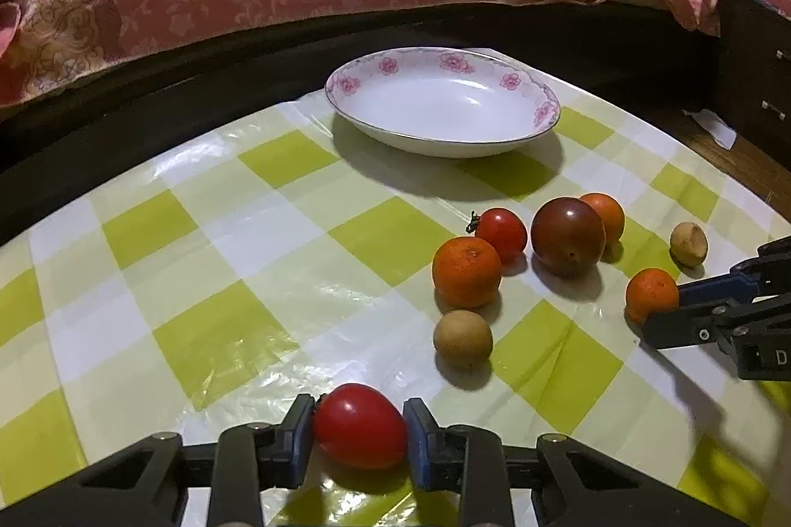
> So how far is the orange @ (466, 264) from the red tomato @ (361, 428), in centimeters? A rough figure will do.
9
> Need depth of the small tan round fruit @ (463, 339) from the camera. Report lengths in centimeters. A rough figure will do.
17
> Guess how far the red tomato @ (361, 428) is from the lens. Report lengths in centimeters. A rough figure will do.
14
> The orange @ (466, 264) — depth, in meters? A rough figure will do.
0.19
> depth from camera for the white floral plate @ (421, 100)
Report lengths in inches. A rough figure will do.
13
